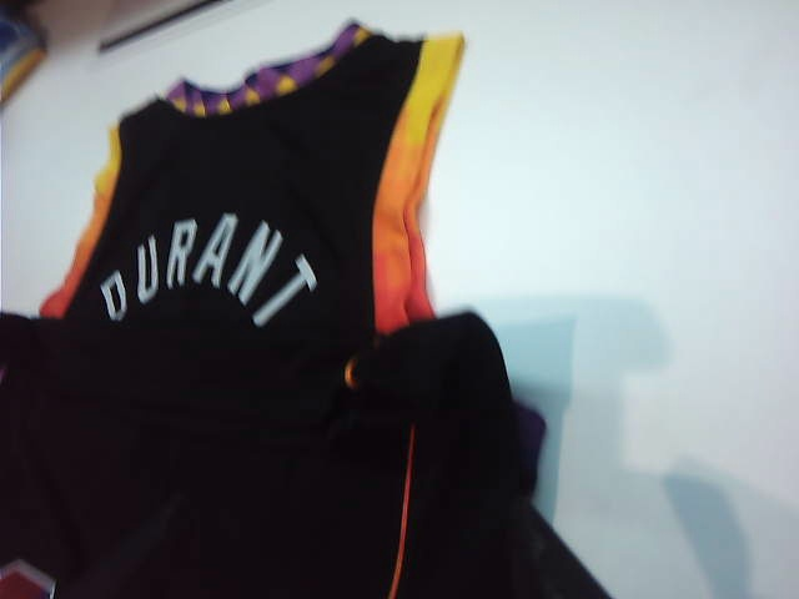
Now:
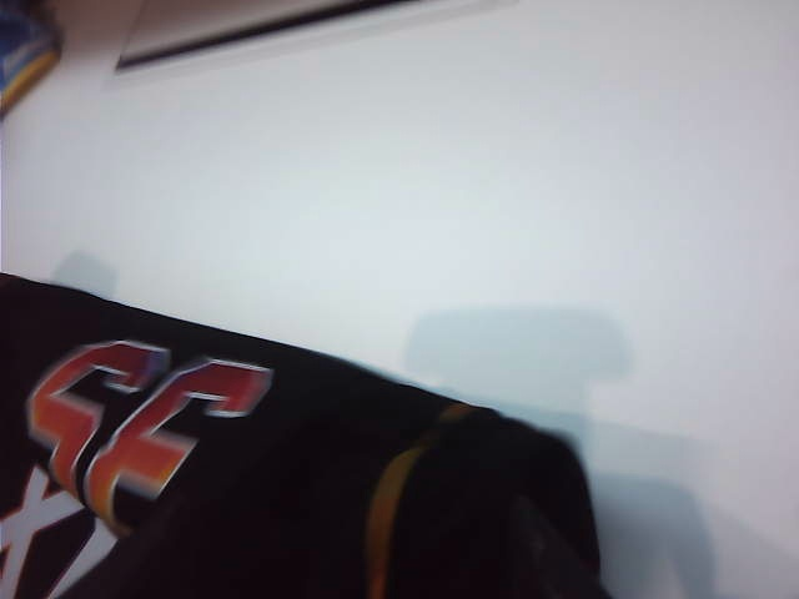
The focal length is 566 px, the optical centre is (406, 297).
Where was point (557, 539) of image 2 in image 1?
on the gripper
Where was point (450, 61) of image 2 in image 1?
out of view
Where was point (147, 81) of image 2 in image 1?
[126, 57]
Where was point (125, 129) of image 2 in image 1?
[109, 103]
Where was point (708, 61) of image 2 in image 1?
out of view
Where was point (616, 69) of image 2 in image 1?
out of view
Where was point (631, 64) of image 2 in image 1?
out of view
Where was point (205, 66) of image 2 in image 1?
[176, 33]
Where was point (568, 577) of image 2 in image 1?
on the gripper
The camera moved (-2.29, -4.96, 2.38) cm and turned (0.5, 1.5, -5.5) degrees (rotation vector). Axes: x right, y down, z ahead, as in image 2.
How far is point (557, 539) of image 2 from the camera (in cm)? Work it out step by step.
Match in image 1: it moves with the camera, so can't triangulate
Depth by eye ≈ 8.5 cm
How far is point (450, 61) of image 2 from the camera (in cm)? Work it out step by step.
Match in image 1: out of view, so can't triangulate
Depth by eye ≈ 29.8 cm
